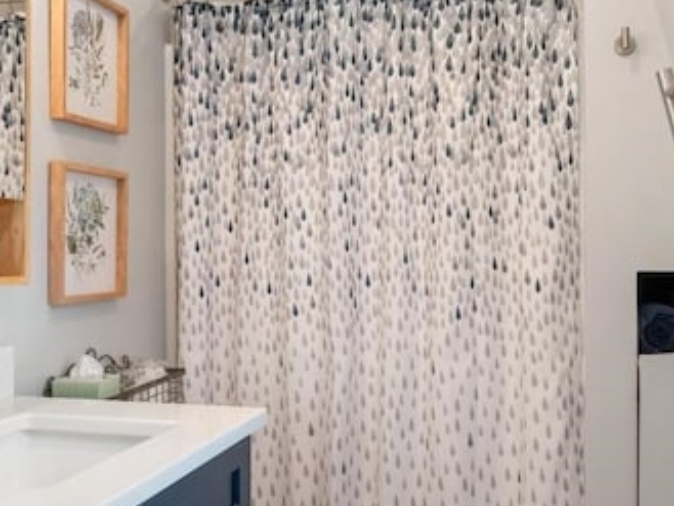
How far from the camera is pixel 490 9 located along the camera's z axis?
2276 mm

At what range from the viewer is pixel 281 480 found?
8.15 ft

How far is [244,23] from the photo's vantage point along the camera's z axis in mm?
2453

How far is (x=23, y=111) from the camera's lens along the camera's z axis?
5.62ft

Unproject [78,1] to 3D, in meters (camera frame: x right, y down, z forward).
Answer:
(-0.62, -0.61, 2.02)

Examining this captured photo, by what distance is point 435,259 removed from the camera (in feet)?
7.63

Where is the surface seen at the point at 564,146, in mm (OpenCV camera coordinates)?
(580, -273, 2220)

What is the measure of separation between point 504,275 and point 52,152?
118cm

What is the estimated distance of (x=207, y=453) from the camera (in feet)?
4.59

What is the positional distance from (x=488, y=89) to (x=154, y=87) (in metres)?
0.96

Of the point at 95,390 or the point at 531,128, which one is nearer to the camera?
the point at 95,390

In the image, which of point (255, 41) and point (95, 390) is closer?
point (95, 390)

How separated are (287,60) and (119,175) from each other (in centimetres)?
58

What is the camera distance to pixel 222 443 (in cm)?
147

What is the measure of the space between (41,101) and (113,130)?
0.29m

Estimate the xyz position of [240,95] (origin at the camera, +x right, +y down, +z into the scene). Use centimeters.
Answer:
(-28, -46, 246)

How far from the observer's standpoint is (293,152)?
7.90ft

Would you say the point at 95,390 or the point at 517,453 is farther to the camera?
the point at 517,453

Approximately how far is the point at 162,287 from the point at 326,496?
2.53ft

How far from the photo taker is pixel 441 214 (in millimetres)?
2311

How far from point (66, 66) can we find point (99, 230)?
0.42m
